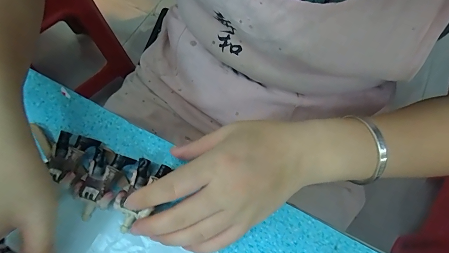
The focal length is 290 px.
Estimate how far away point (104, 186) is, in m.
0.233
